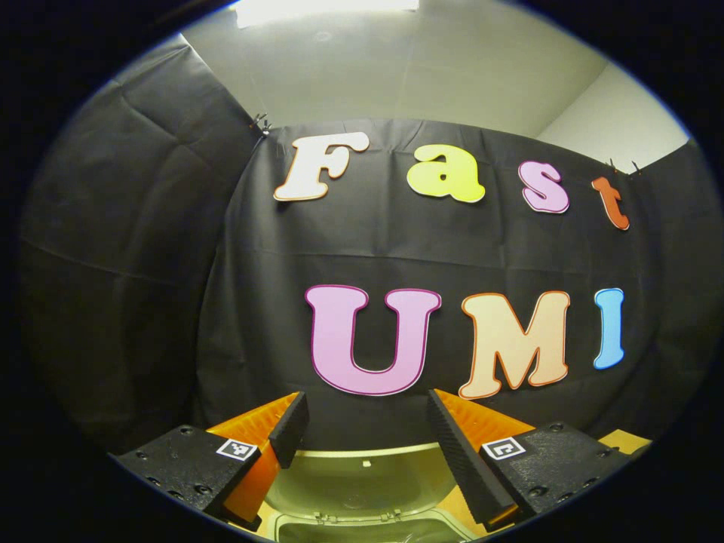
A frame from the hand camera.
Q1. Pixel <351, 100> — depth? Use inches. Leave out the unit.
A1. 57.2

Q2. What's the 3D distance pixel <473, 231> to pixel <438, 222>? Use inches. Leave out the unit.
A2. 3.7

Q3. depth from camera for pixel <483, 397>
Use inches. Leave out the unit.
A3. 17.7

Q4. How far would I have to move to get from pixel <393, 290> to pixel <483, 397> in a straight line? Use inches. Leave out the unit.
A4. 15.0

